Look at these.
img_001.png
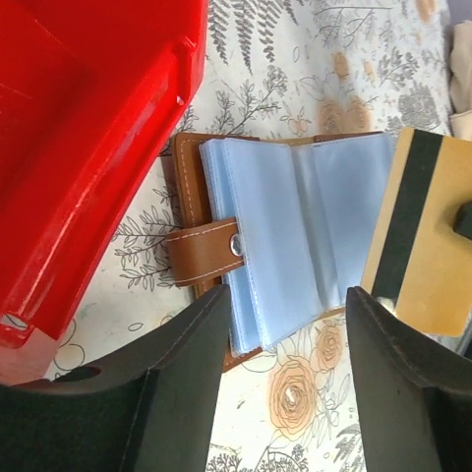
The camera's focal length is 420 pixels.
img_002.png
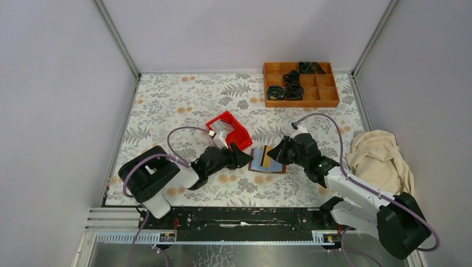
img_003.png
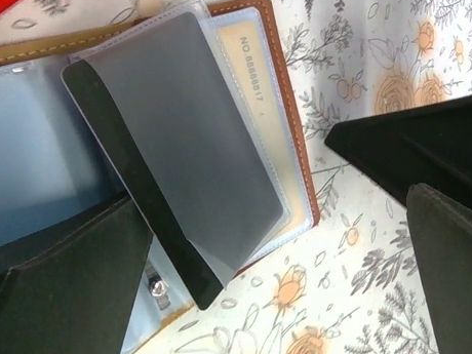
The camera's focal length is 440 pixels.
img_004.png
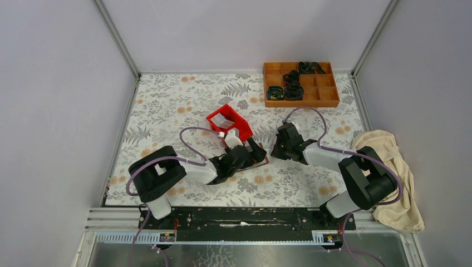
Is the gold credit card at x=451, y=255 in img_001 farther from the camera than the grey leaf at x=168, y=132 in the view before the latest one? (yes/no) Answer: yes
